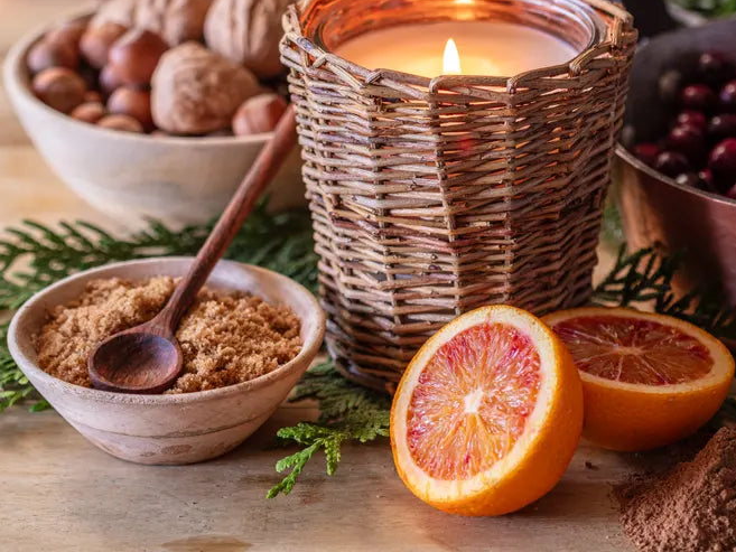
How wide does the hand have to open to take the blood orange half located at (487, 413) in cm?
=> 6.9cm
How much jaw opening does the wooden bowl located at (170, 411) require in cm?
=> 9.3cm
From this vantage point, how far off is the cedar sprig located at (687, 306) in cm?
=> 72.6cm
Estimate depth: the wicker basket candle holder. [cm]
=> 64.8cm
